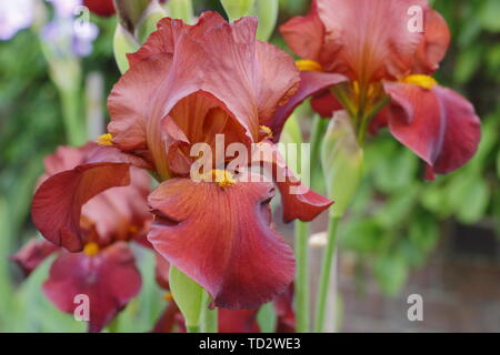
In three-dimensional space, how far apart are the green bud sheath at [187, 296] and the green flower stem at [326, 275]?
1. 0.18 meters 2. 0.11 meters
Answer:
2
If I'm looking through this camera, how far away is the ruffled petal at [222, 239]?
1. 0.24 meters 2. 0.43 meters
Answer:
2
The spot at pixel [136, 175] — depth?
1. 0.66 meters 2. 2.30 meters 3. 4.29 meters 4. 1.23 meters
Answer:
1
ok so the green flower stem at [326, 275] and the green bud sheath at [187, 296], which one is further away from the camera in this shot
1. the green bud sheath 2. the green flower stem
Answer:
2
